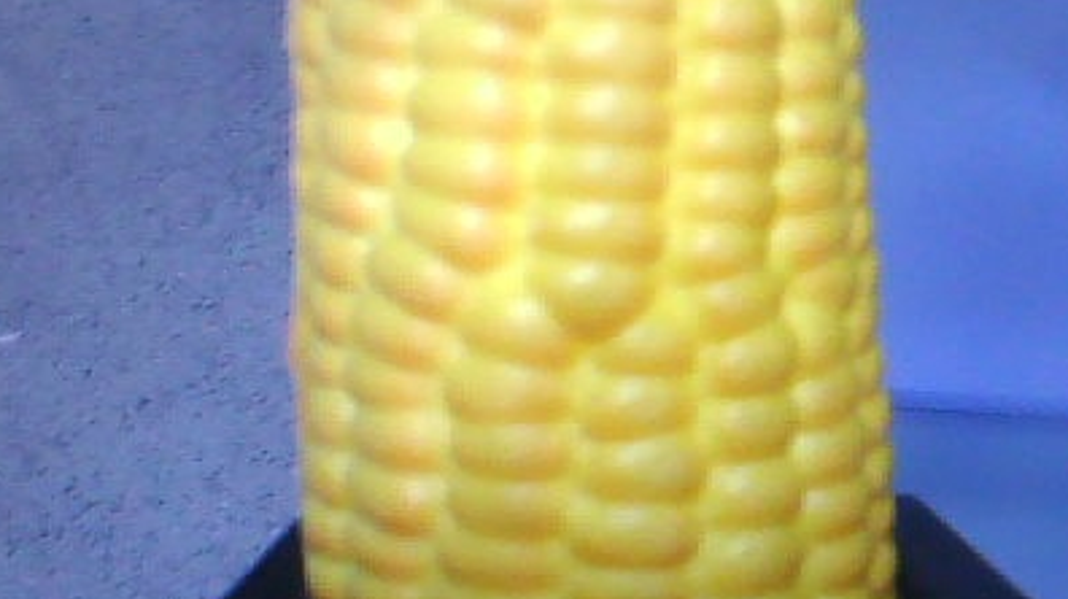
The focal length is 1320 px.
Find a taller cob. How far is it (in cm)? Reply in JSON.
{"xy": [589, 349], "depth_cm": 8.7}
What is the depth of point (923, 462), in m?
1.316
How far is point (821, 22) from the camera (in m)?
0.093
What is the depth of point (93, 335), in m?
0.459
